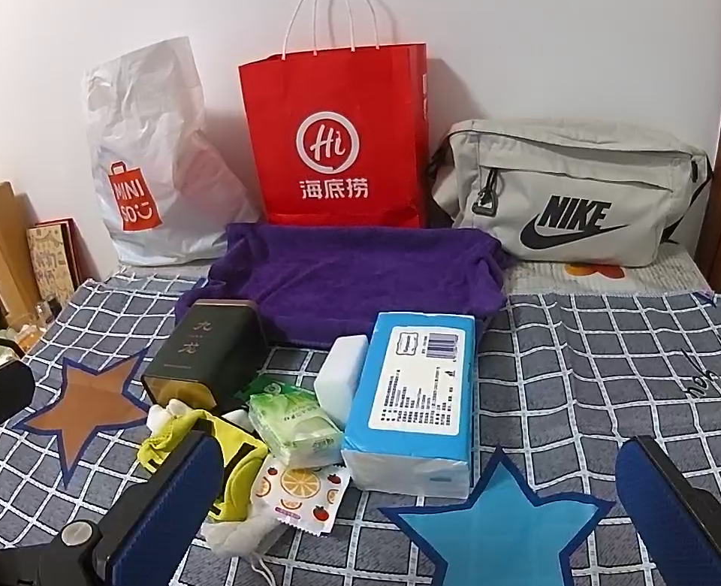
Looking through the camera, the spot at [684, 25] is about 47.2 centimeters away.
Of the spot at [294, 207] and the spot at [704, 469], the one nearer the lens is the spot at [704, 469].
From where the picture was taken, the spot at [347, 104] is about 54.3 centimeters away.
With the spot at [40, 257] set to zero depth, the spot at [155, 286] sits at -28.5 centimeters.
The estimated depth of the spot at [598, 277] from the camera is 53.4 centimeters.
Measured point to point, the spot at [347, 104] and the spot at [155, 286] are 36.4 centimeters apart.
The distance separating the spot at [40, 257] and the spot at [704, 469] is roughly 123.7 centimeters.
